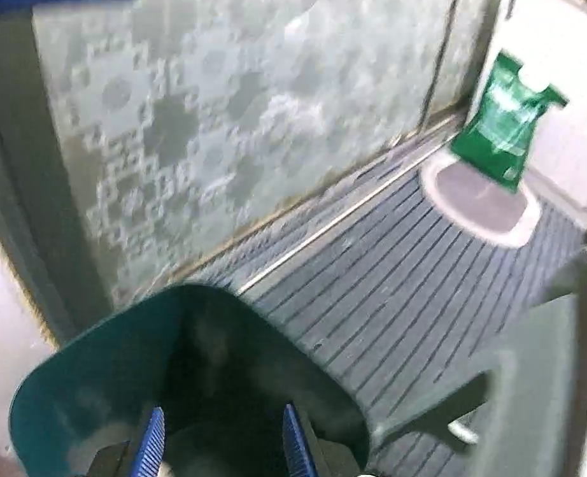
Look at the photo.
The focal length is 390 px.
> Give me the depth of the point at (28, 347). Roughly is fine. Don't use digits.
twenty-nine centimetres
> Which has the larger depth value, the point at (174, 253) or the point at (170, 152)?
the point at (174, 253)
> Tell me how far into the scene the point at (75, 233) sits, measured from the camera. Roughly is fine. Don't use digits.
thirty-two centimetres
